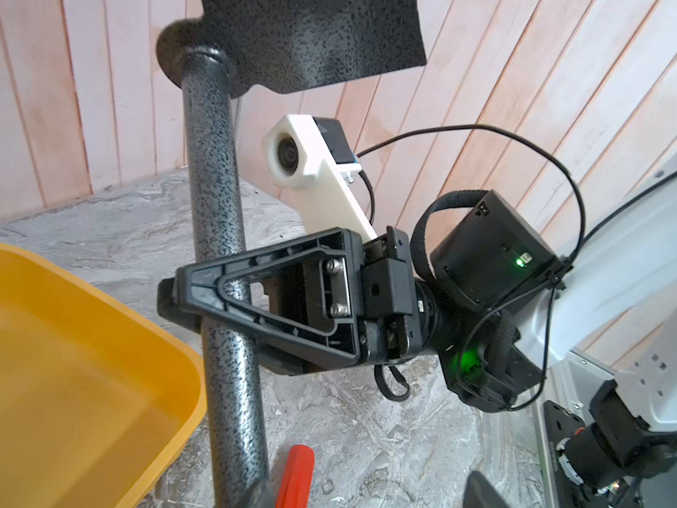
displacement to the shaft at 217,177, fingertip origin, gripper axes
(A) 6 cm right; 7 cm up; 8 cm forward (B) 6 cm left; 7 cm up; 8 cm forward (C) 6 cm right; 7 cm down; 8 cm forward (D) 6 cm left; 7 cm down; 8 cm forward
(B)
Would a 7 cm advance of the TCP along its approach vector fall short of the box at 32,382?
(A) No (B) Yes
(B)
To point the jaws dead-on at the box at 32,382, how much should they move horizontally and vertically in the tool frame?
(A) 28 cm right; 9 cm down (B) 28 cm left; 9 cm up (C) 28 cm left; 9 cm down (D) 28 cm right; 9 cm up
(C)
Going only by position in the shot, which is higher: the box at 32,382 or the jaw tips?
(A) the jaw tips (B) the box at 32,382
(B)
